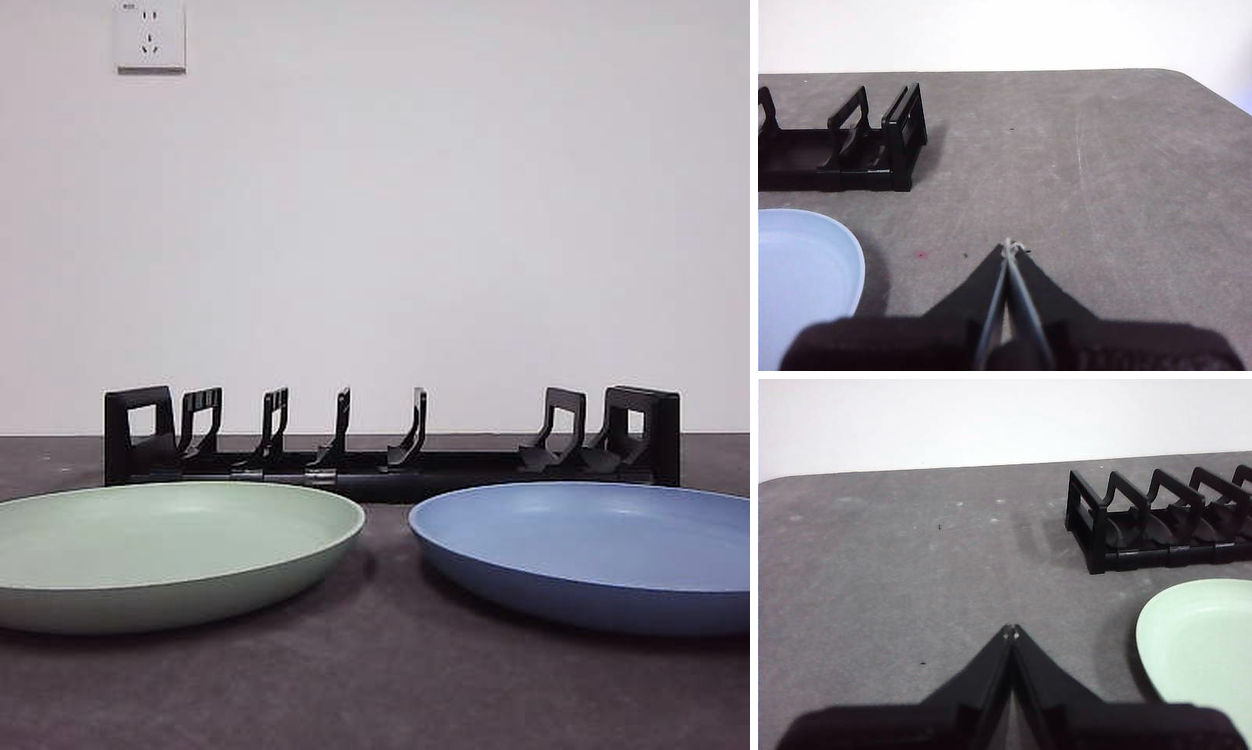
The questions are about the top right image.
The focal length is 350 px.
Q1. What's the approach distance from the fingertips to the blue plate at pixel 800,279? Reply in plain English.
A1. The remaining forward travel before the fingers are even with the blue plate at pixel 800,279 is 10.7 cm.

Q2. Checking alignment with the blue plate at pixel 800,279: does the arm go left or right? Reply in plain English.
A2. The side of the gripper that the blue plate at pixel 800,279 is on is the left.

